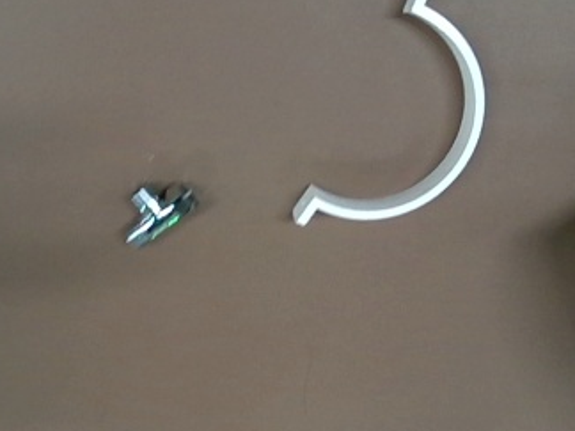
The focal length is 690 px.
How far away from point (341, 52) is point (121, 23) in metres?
0.158

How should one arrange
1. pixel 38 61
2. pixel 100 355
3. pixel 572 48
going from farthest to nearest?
pixel 100 355, pixel 572 48, pixel 38 61

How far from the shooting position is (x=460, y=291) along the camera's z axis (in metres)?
0.561

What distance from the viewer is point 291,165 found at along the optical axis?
20.38 inches

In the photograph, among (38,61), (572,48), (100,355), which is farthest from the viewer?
(100,355)

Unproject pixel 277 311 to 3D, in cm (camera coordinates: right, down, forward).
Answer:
(-0.9, 7.6, 55.3)

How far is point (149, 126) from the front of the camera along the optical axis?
499 millimetres

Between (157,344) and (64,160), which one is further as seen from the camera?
(157,344)

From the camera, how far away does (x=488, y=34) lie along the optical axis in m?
0.501

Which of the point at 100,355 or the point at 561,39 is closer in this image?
the point at 561,39

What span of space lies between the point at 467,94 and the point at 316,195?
0.131m

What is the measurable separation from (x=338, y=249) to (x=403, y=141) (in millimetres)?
97

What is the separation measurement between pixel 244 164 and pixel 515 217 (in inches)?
8.49

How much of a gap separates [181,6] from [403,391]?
35.7cm

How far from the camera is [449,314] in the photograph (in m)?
0.567

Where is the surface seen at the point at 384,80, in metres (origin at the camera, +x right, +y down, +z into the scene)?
(0.070, -0.099, 0.505)

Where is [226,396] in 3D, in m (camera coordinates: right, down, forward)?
(-0.051, 0.150, 0.572)

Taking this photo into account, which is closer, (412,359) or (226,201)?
(226,201)

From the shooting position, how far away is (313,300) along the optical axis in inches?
21.76

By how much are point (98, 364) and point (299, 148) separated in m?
0.239

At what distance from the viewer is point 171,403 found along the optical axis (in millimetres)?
570

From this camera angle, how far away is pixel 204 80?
19.41 inches

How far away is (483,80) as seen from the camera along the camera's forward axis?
0.511 meters
